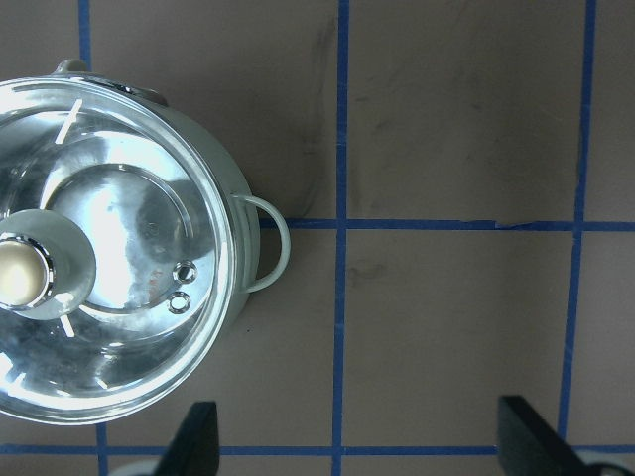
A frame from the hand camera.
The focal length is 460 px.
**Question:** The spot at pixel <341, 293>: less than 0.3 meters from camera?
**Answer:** no

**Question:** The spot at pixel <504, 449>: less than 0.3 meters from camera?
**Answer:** yes

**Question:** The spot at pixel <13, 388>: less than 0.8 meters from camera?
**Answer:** yes

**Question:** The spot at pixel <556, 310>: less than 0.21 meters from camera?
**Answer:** no

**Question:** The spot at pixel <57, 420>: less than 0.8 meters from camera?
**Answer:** yes

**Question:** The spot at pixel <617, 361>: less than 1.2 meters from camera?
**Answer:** yes

